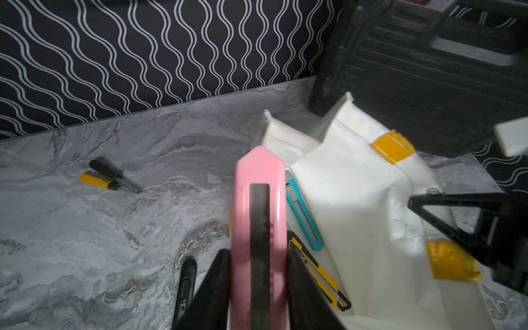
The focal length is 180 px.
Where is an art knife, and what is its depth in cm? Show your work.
Location: (260, 171)
Edge pixels: (231, 238), (286, 237)
Span in pixels = sqrt((286 - 231)**2 + (238 - 237)**2) = 55 px
True span ~ 2.6 cm
Distance = focal length * true span / span in pixels = 180 * 2.6 / 55 = 8.5 cm
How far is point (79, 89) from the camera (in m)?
0.416
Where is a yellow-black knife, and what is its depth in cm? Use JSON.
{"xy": [319, 274], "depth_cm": 34.0}
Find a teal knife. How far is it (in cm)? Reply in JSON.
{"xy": [304, 213], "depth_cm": 38.3}
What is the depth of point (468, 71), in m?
0.277
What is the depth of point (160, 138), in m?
0.450
